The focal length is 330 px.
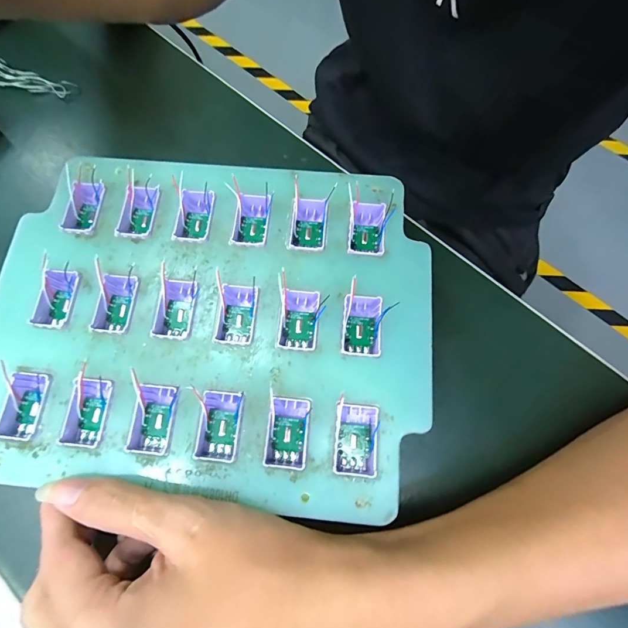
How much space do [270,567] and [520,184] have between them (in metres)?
0.417

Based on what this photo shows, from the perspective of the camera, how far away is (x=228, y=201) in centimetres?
19.2

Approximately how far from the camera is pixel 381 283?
176mm

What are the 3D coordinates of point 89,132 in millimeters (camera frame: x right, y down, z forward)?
(-175, -141, 260)

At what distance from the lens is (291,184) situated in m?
0.197

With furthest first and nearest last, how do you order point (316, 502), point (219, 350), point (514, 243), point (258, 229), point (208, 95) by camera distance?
point (514, 243), point (208, 95), point (258, 229), point (219, 350), point (316, 502)

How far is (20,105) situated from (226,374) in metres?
0.269

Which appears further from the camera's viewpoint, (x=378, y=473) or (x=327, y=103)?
(x=327, y=103)

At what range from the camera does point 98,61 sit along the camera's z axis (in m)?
0.266

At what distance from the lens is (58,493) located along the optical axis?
0.134 metres

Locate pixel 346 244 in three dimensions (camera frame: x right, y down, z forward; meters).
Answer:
(0.017, -0.037, 0.185)

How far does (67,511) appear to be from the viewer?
5.15 inches

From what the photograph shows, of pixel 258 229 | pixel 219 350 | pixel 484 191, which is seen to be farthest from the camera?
pixel 484 191

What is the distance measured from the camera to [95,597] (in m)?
0.110

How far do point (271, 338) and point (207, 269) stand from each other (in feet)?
0.171

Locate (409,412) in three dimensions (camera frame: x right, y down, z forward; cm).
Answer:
(4.5, 4.7, 15.7)

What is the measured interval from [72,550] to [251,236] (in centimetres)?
16.6

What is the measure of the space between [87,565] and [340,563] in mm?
97

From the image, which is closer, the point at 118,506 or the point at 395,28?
the point at 118,506

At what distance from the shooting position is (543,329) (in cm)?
20.5

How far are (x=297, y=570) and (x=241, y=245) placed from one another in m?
0.151

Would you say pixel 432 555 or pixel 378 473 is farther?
pixel 378 473

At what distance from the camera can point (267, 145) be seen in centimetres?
24.1
